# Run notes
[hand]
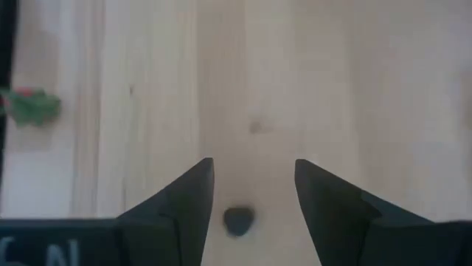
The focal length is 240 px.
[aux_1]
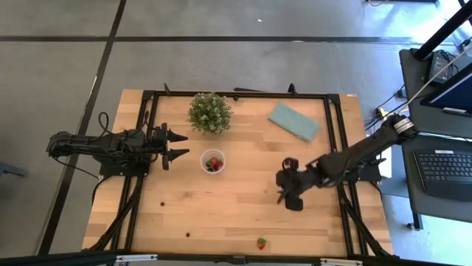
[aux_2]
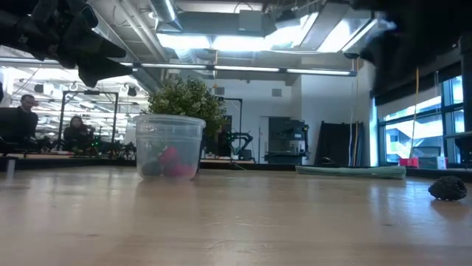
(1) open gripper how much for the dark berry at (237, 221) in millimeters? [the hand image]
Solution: 27 millimetres.
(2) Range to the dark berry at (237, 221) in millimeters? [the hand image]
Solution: 201 millimetres.
